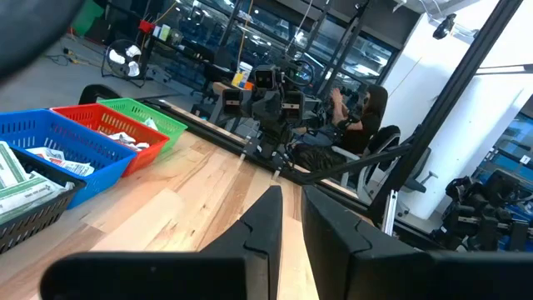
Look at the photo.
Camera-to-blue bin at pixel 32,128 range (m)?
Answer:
0.376 m
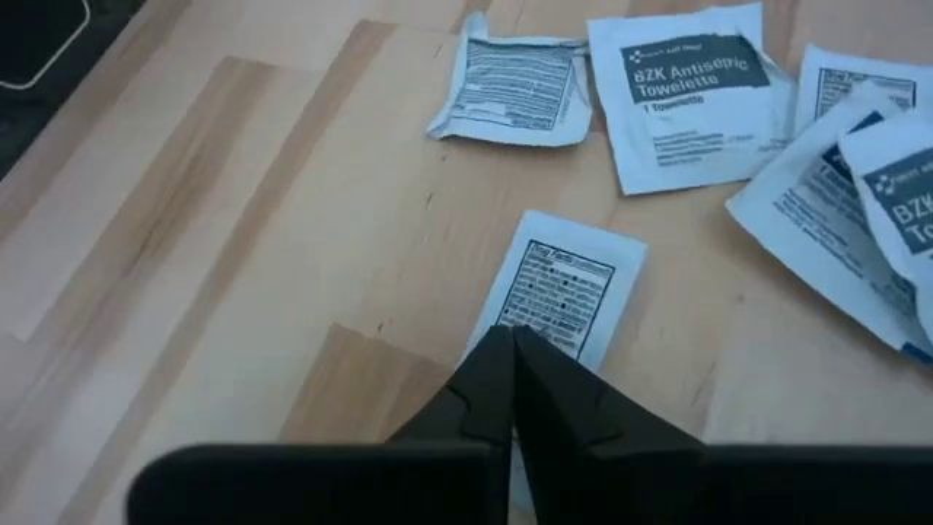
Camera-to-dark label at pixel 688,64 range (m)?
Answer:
0.129 m
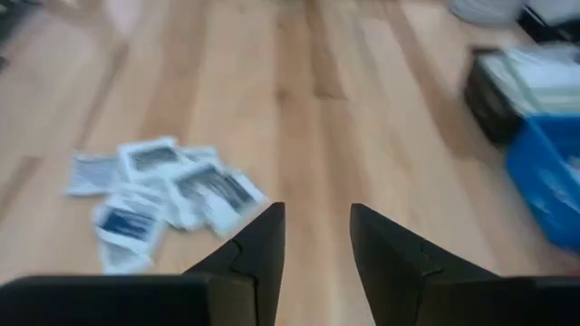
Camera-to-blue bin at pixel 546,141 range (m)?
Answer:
0.238 m
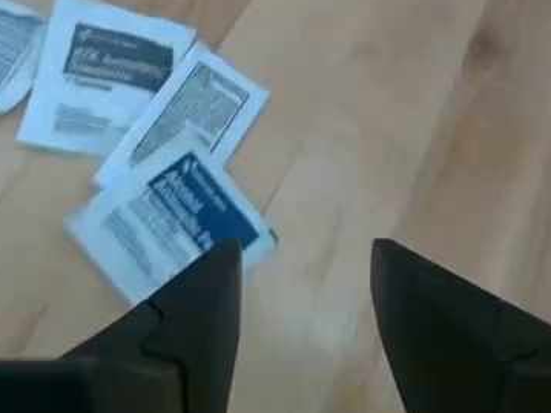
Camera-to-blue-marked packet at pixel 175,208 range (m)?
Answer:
0.160 m
